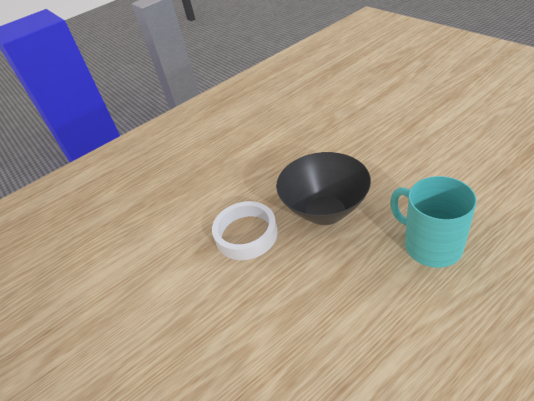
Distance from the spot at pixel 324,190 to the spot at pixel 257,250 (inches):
6
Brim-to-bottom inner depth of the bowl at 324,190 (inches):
2
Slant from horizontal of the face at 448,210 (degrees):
89
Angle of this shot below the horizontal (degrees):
43
